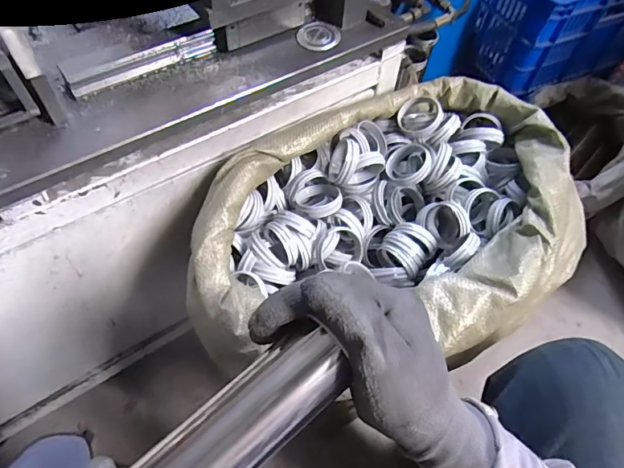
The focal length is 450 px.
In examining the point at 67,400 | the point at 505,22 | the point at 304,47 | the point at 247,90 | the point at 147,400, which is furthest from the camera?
the point at 505,22

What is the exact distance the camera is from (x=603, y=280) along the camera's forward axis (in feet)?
3.339

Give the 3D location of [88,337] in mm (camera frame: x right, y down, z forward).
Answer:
(-323, 150, 657)

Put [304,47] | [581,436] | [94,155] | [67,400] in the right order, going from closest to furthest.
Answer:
1. [581,436]
2. [94,155]
3. [304,47]
4. [67,400]

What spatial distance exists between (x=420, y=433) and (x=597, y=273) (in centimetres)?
95.9

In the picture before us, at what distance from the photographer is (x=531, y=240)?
0.503 meters

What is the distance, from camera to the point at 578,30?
1004 millimetres

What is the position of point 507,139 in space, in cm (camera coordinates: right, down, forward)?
(27.0, -13.1, 63.0)

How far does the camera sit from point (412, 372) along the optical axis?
0.261 metres

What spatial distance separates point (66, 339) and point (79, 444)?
0.821ft

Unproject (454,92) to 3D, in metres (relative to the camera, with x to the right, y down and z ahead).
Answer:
(0.208, -0.207, 0.663)

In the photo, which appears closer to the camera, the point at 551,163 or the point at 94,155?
the point at 94,155

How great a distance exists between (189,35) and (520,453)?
0.505 m

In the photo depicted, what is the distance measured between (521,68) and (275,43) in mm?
758

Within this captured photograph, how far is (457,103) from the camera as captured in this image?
0.665 m

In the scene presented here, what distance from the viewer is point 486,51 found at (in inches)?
44.16

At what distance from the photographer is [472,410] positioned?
0.980 feet

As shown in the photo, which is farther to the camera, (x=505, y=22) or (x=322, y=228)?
(x=505, y=22)

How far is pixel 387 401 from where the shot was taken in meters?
0.255

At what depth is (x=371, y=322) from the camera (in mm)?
258

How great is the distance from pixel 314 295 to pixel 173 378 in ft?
2.235

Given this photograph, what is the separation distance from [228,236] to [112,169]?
14.0 cm
